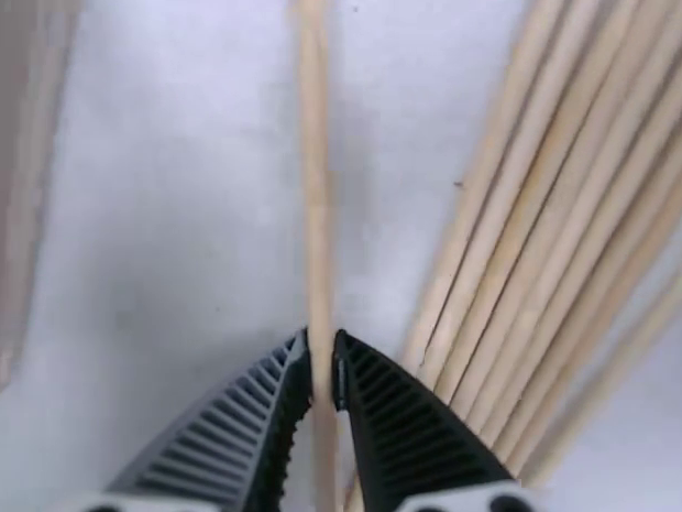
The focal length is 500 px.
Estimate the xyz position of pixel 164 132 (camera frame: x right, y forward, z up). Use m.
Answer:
(-0.040, 0.112, 0.028)

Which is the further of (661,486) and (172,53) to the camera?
(661,486)

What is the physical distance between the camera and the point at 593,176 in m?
0.113

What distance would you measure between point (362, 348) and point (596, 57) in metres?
0.081

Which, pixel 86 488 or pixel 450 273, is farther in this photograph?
pixel 86 488

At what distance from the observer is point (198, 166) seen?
0.116m

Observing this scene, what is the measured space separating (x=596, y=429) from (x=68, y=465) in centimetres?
16.4

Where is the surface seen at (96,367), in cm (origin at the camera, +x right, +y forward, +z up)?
(-7.1, 14.4, -3.2)

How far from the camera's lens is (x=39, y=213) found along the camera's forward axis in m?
0.122

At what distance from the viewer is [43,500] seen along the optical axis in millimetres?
170

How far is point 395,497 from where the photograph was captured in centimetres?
8.5

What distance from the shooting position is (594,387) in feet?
0.465

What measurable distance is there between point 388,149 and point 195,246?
5.4 centimetres

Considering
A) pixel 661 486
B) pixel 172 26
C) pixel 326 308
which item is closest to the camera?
pixel 172 26

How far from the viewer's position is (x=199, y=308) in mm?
134

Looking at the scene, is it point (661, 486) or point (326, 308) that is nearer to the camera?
point (326, 308)

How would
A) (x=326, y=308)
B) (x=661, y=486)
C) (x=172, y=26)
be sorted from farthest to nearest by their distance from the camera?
(x=661, y=486) > (x=326, y=308) > (x=172, y=26)

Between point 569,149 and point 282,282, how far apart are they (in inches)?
2.95

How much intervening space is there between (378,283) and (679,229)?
0.072 m

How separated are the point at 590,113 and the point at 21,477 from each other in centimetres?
19.9

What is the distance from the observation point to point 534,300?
0.129 m

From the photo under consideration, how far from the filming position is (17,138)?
0.363 ft

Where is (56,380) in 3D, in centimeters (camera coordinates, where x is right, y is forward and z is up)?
(-8.3, 14.6, -3.6)
